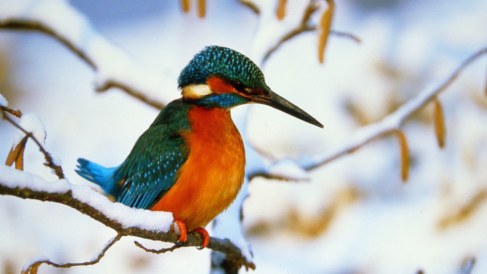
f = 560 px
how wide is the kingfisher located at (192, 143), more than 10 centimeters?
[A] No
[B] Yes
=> [A] No
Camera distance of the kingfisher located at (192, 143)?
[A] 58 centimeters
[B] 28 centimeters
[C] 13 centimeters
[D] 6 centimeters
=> [B] 28 centimeters
